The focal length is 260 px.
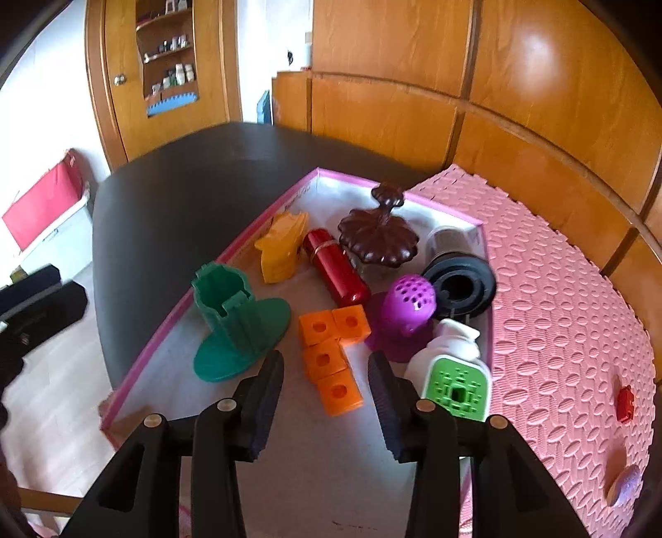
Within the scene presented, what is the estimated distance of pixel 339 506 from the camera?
0.321 feet

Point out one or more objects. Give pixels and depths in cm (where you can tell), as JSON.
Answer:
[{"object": "pink foam mat", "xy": [558, 290]}, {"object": "small red block", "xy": [626, 404]}, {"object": "pink-rimmed tray", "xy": [232, 257], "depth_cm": 17.4}, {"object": "red cylinder", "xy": [337, 269], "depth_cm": 17.0}, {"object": "purple perforated dome", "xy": [408, 313], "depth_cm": 14.0}, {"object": "green stand", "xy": [236, 323], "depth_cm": 11.6}]

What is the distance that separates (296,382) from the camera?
142 mm

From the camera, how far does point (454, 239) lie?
17.1cm

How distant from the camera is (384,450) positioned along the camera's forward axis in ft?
0.39

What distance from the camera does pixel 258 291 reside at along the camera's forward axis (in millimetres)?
181

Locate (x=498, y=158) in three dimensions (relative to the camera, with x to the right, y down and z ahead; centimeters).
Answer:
(29.4, -22.3, 31.8)

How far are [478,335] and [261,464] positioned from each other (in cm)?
15.3

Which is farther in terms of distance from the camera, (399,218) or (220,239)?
(220,239)

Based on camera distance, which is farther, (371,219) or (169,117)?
(169,117)

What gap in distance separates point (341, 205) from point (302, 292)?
0.382 ft

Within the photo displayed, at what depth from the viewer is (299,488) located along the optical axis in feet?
0.34

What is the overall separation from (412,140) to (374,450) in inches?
19.88

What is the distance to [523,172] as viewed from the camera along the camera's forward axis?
0.975ft

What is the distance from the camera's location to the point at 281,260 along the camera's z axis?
17.2 centimetres

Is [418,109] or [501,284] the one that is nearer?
[501,284]

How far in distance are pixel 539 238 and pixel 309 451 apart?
386mm

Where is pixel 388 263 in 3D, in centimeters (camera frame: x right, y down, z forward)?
(4.4, -1.8, 17.5)
